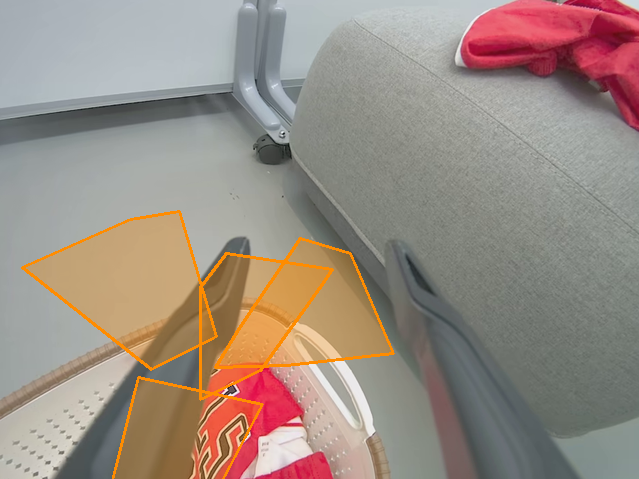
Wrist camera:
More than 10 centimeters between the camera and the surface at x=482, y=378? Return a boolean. False
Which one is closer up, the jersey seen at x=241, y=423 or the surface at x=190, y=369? It looks like the surface at x=190, y=369 is nearer.
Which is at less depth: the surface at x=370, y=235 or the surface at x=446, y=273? The surface at x=446, y=273 is in front.
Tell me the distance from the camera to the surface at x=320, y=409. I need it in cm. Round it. The depth is 33 centimeters.
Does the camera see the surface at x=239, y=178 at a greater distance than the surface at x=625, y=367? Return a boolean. True
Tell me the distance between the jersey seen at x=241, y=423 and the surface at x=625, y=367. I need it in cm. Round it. I get 33 centimeters.
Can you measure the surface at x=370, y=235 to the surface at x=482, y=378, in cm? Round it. Roughly 39 centimeters.
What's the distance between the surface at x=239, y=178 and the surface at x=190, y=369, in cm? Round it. About 61 centimeters.
